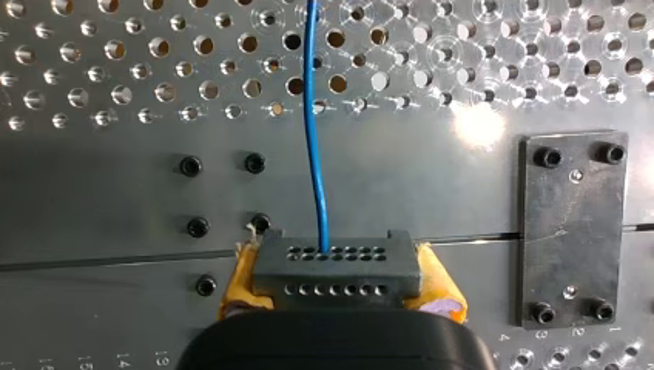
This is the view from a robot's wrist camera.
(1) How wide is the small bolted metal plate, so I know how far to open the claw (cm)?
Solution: About 5.0 centimeters, judging by the image.
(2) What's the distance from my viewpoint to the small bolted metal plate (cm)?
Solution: Close to 23.1 centimeters.
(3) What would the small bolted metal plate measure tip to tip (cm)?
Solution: My estimate is 9.9 centimeters.
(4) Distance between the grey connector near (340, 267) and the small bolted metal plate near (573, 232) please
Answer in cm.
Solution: I get 16.7 centimeters.
